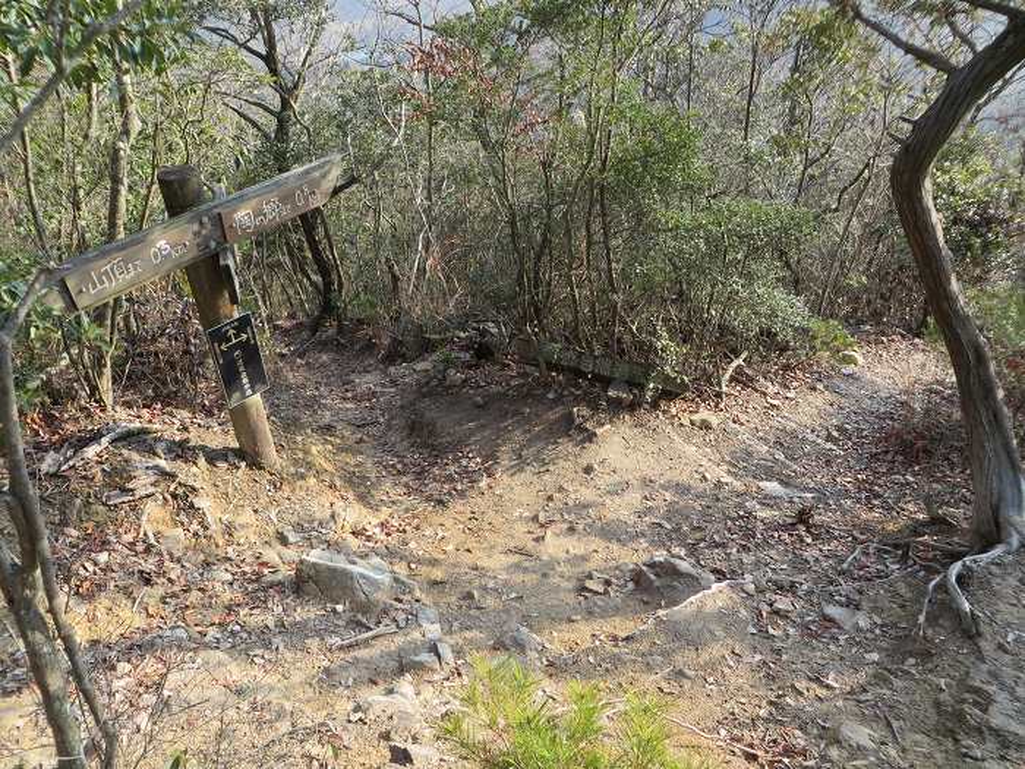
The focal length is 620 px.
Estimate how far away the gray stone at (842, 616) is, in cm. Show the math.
Endpoints: (821, 613), (869, 625)
Physical size: about 32.3 cm
Size in pixels = sqrt((869 - 821)^2 + (625 - 613)^2) = 49 px
Depth = focal length * physical size / size in pixels = 620 * 32.3 / 49 = 408.7 cm
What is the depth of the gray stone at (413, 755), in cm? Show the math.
Endpoints: (388, 754), (439, 758)
Physical size: about 23.1 cm
Size in pixels = sqrt((439 - 388)^2 + (758 - 754)^2) = 51 px
Depth = focal length * physical size / size in pixels = 620 * 23.1 / 51 = 280.8 cm
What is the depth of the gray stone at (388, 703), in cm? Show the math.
Endpoints: (349, 716), (419, 710)
Physical size: about 36.0 cm
Size in pixels = sqrt((419 - 349)^2 + (716 - 710)^2) = 70 px
Depth = focal length * physical size / size in pixels = 620 * 36.0 / 70 = 318.9 cm
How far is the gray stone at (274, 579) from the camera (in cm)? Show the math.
Endpoints: (259, 582), (294, 574)
Physical size: about 23.9 cm
Size in pixels = sqrt((294 - 259)^2 + (582 - 574)^2) = 36 px
Depth = focal length * physical size / size in pixels = 620 * 23.9 / 36 = 411.6 cm
